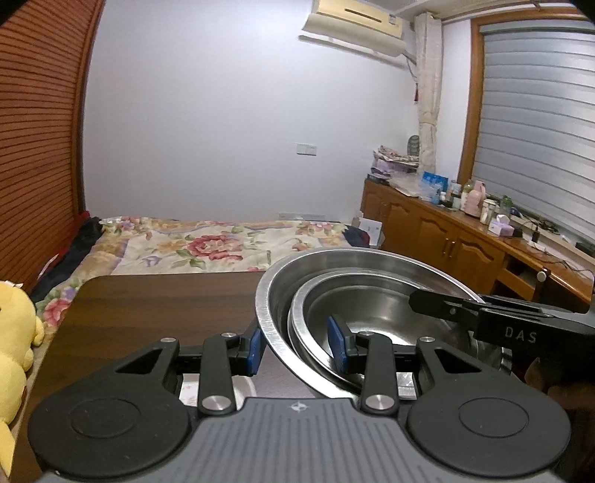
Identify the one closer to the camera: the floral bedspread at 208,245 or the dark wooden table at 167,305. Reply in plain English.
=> The closer one is the dark wooden table.
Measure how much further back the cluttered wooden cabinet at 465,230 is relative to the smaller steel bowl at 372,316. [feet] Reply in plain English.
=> 4 ft.
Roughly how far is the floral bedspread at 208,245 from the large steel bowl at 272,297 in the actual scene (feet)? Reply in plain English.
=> Looks like 4 ft.
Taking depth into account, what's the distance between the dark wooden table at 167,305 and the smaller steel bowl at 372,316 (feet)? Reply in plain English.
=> Approximately 1 ft.
